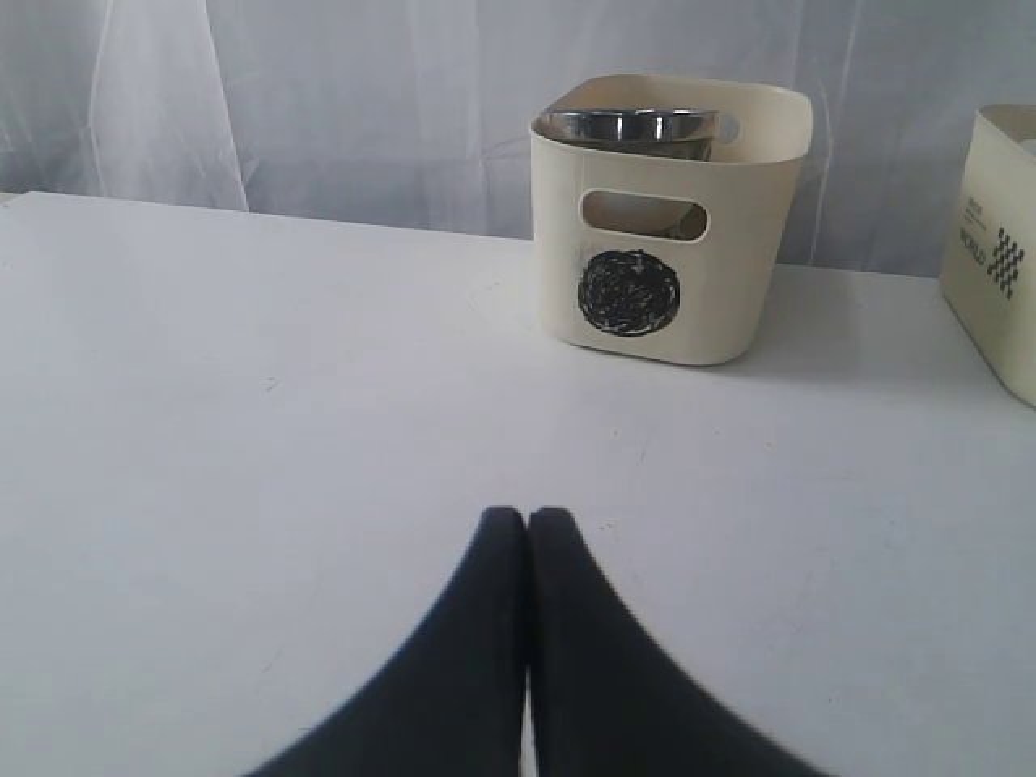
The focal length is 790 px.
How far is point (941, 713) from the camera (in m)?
0.334
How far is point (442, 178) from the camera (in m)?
0.870
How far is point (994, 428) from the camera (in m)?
0.531
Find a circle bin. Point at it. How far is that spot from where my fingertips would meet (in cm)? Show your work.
Where the fingertips would meet: at (526, 565), depth ≈ 12.0 cm
Circle bin: at (670, 295), depth ≈ 56.5 cm
Forward = object depth - fingertip depth = 56.5 - 12.0 = 44.5 cm
Right of the fingertips ≈ 10.9 cm
Down from the fingertips ≈ -7.2 cm
Distance = √(forward² + right² + down²) = √(44.5² + 10.9² + (-7.2)²) = 46.4 cm
